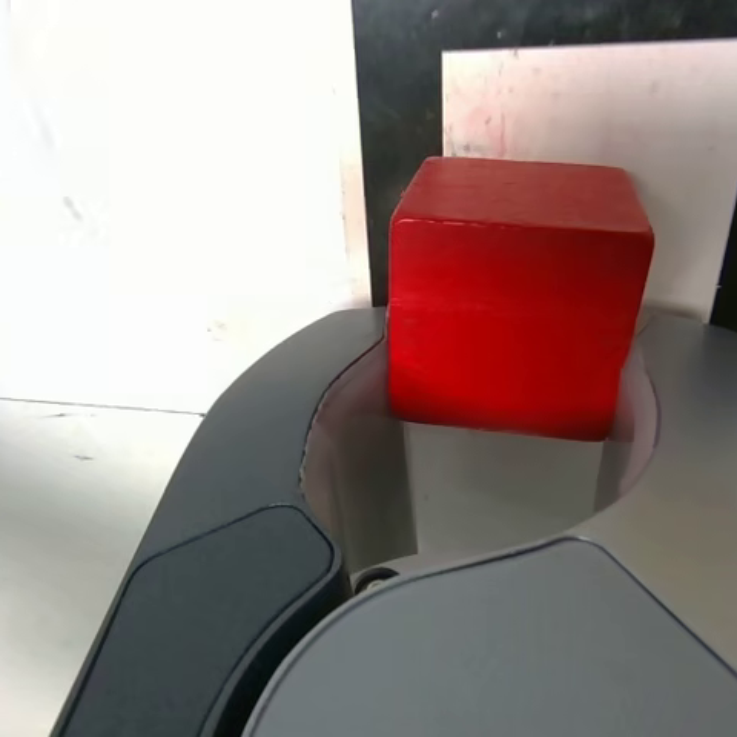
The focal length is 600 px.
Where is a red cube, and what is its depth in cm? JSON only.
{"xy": [516, 300], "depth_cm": 9.6}
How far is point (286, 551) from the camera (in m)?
0.071
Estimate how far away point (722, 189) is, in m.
0.124
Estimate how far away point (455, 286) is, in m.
0.097
